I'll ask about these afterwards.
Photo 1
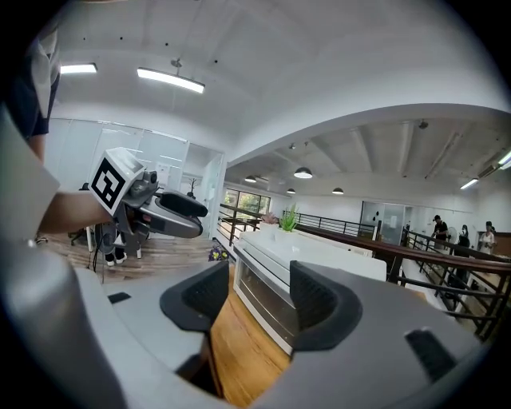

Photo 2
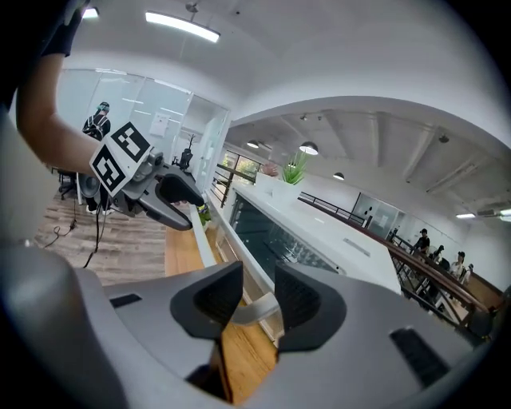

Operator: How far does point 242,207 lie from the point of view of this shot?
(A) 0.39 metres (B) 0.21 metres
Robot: (A) 0.39 metres
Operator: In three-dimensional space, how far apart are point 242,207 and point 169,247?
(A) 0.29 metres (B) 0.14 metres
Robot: (A) 0.29 metres
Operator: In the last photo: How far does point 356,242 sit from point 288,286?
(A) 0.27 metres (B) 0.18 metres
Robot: (B) 0.18 metres
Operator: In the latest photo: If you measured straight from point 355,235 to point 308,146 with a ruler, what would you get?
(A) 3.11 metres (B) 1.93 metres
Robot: (A) 3.11 metres
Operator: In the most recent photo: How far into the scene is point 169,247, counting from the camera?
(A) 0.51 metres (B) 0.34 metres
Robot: (B) 0.34 metres
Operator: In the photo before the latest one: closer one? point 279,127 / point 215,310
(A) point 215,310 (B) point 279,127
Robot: (A) point 215,310
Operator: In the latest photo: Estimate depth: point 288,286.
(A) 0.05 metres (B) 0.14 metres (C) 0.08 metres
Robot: (C) 0.08 metres
